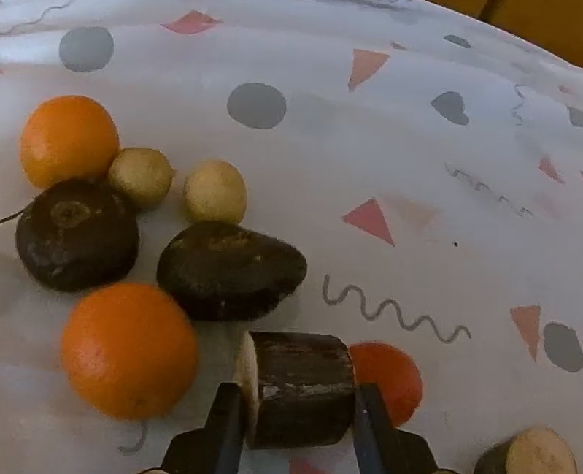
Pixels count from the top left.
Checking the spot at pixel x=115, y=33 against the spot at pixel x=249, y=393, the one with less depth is the spot at pixel x=249, y=393.
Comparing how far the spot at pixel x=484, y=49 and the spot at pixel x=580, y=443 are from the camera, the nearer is the spot at pixel x=580, y=443.
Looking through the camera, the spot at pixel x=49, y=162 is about 0.144 m away.
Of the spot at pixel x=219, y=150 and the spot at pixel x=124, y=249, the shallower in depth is the spot at pixel x=124, y=249.
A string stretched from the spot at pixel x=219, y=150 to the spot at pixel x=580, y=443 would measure 0.217 m.
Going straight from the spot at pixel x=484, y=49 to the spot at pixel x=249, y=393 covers 0.397 m.
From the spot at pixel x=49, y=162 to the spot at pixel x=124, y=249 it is 0.045 m.
